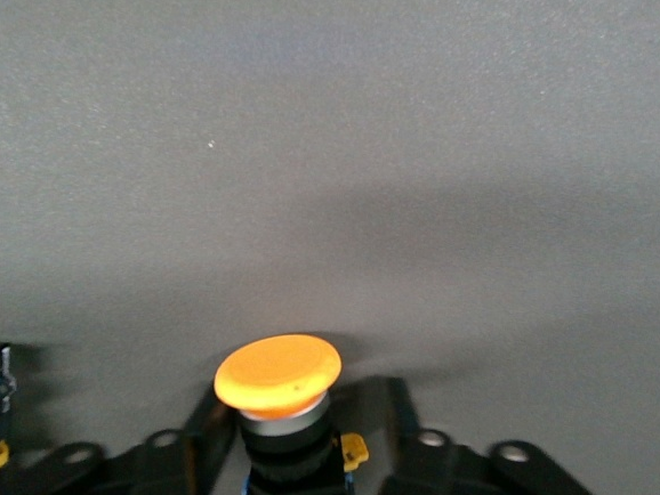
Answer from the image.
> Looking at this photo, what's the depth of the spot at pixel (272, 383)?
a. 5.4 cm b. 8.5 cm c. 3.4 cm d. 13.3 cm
d. 13.3 cm
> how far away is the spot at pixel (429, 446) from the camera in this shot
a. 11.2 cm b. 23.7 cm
a. 11.2 cm
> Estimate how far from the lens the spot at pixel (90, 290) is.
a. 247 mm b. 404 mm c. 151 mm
c. 151 mm
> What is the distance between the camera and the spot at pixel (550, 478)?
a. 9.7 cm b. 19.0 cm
a. 9.7 cm
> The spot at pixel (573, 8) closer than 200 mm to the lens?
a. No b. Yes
b. Yes
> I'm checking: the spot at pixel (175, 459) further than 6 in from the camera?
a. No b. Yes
a. No
